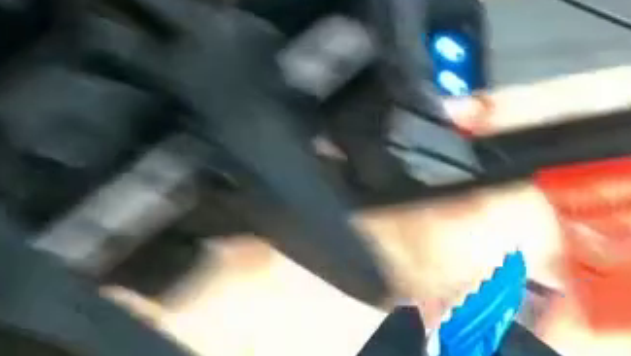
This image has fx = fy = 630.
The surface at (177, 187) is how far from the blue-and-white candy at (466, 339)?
10.1 cm.
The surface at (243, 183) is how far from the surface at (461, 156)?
42.1 cm.
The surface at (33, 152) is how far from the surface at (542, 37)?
296.4 cm.
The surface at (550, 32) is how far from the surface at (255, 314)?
278.9 cm.
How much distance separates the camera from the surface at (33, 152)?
15.8 cm.
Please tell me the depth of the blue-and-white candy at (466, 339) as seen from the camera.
8.7 cm.
